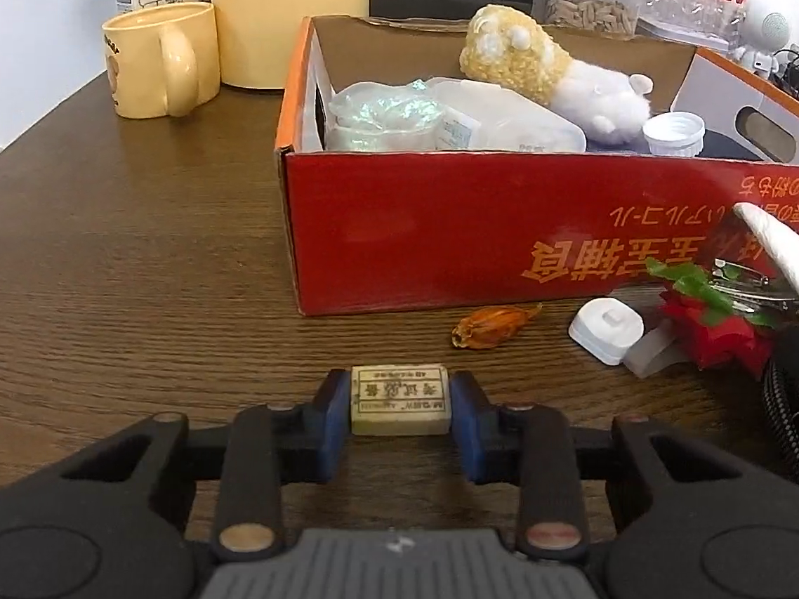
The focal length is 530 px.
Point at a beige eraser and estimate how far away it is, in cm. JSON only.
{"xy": [399, 399], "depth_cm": 14.3}
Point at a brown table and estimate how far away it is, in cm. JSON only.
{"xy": [76, 279], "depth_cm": 21.6}
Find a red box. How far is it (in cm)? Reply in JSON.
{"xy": [547, 237], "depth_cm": 18.8}
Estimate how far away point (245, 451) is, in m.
0.081
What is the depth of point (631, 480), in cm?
7.8
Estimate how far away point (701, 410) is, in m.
0.166
